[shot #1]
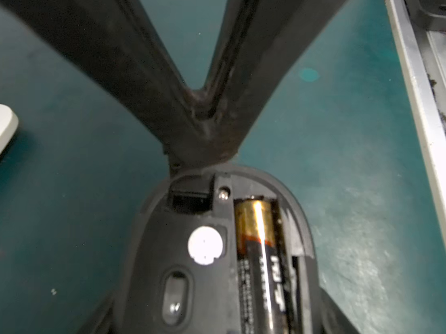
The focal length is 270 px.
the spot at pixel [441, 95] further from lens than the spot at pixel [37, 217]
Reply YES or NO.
YES.
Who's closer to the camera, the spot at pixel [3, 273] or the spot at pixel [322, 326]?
The spot at pixel [322, 326].
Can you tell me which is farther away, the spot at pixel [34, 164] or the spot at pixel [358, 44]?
The spot at pixel [358, 44].
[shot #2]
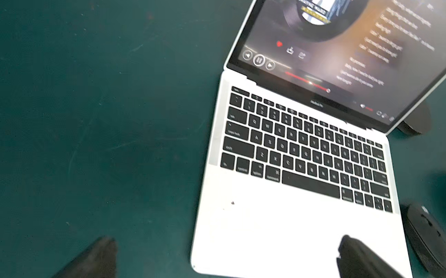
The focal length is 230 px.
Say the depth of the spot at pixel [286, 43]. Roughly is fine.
~266 mm.
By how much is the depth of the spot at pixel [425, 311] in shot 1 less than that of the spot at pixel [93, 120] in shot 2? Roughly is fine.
120 mm.
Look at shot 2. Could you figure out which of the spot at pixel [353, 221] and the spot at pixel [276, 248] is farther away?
The spot at pixel [353, 221].
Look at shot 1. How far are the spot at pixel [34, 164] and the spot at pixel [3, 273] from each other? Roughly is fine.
~46 mm.
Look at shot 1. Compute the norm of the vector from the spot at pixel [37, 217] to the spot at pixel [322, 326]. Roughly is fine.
~113 mm.
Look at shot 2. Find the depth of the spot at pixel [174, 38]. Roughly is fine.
~278 mm.
